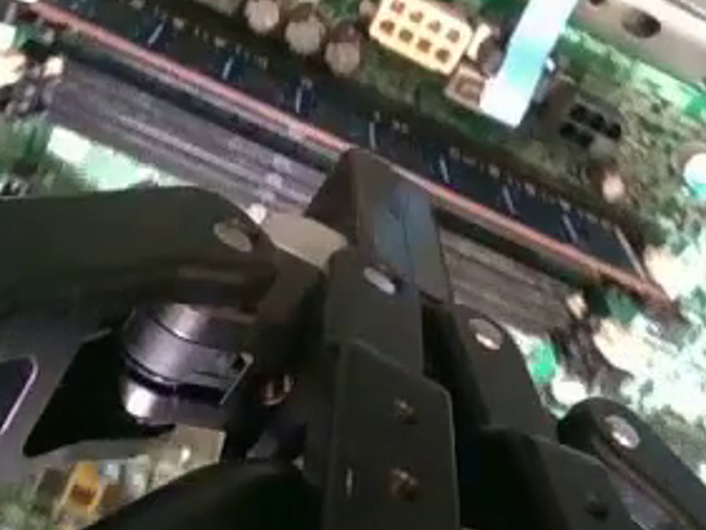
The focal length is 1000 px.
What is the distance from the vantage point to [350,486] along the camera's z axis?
0.079 meters

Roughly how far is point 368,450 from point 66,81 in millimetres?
147

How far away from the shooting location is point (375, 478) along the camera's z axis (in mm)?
81

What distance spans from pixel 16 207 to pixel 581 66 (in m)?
0.146

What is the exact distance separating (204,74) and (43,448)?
100 mm

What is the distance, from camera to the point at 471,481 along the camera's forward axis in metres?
0.102

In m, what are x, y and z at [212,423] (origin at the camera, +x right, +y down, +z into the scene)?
(-0.015, 0.017, 0.109)

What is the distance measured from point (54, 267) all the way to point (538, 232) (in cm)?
12.8

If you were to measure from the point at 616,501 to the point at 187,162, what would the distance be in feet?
0.474

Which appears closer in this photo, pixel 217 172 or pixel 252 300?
pixel 252 300

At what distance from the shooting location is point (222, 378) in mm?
108

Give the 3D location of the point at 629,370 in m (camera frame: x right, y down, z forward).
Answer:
(0.062, 0.024, 0.226)

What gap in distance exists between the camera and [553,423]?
0.371ft

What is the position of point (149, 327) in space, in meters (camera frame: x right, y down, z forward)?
(-0.021, 0.007, 0.104)

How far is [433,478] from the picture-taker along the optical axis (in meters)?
0.085

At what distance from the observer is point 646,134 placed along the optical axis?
0.714ft

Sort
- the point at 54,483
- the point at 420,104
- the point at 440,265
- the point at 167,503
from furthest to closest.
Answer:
the point at 54,483
the point at 420,104
the point at 440,265
the point at 167,503

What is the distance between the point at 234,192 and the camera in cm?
21.9

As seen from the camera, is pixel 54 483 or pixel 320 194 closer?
pixel 320 194

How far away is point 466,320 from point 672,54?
122 mm

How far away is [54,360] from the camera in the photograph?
93 mm

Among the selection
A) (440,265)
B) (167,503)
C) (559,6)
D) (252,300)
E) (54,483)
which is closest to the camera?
(167,503)

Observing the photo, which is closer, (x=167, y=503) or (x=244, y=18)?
(x=167, y=503)
